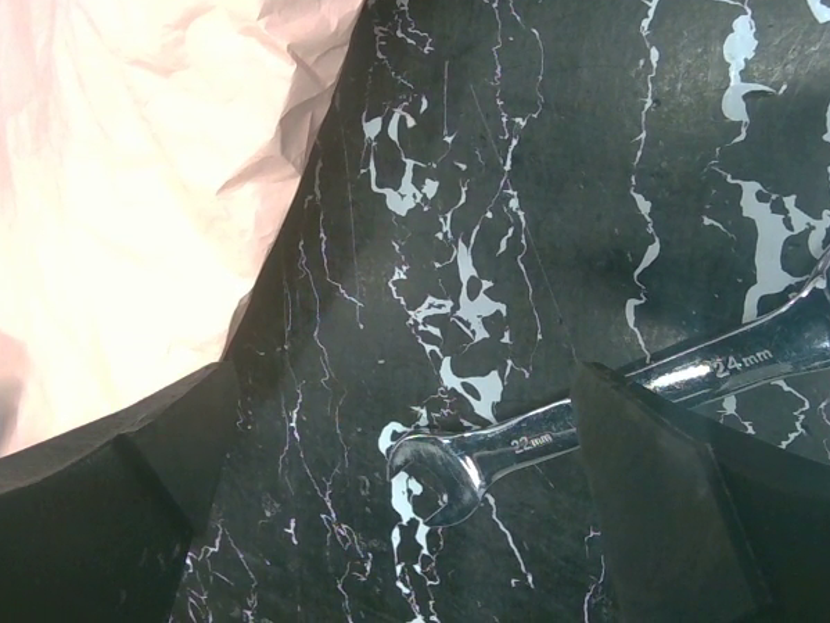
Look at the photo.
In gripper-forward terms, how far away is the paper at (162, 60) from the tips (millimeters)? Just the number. 109
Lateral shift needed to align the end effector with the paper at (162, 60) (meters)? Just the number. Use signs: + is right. -0.080
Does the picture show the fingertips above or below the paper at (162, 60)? below
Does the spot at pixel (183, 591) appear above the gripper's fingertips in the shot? no
